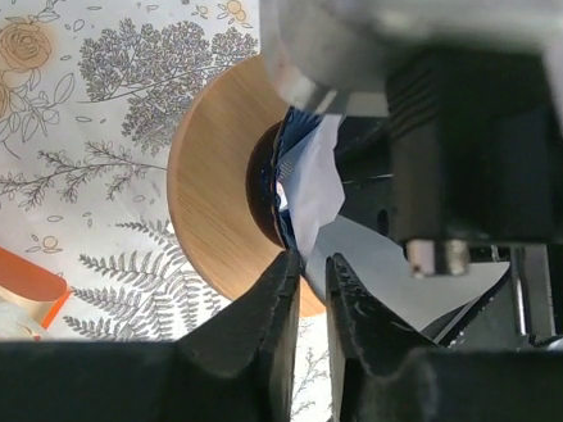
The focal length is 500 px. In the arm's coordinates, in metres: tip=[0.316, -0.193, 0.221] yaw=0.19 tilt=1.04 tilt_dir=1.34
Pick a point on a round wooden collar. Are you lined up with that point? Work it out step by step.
Round wooden collar: pixel (236, 109)
Going straight down, the gripper lands at: (310, 263)
Error right in the picture ≈ 0.006 m, ignoring height (the point only appears left of the landing spot because of the viewpoint)
Error up in the picture ≈ 0.057 m
Picture right, in the arm's axes = (cos(yaw), sin(yaw)) = (cos(0.19), sin(0.19)) = (0.982, 0.189)
Picture up, in the arm's axes = (-sin(yaw), cos(yaw)) = (-0.189, 0.982)
Move = error right * picture right + error up * picture up = 0.006 * (0.982, 0.189) + 0.057 * (-0.189, 0.982) = (-0.005, 0.057) m
Target = tip + move = (0.316, -0.193) + (-0.005, 0.057) = (0.311, -0.136) m
Distance to move = sqrt((-0.005)^2 + 0.057^2) = 0.057 m
Lined up (within 0.02 m)? 0.057 >= 0.02, so no
